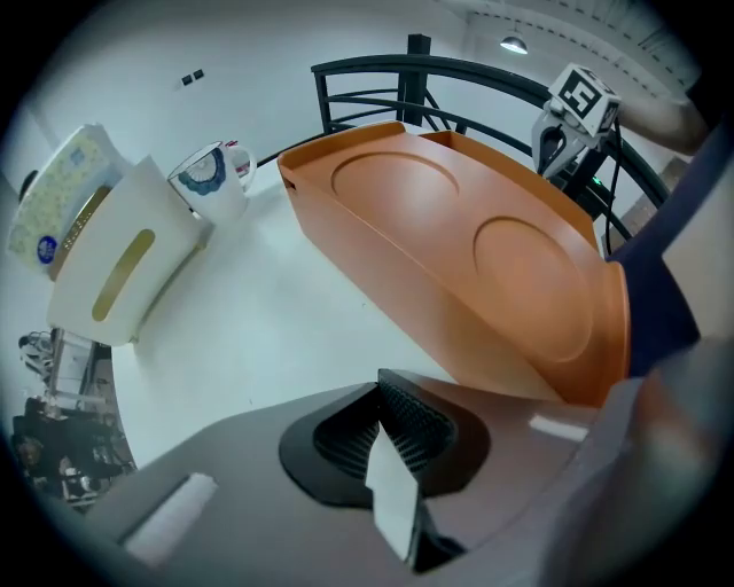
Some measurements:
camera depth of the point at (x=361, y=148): 5 inches
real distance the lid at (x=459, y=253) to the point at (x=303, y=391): 5 inches
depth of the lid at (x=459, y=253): 3 inches
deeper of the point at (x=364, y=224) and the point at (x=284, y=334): the point at (x=284, y=334)
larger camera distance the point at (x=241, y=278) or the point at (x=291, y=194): the point at (x=241, y=278)
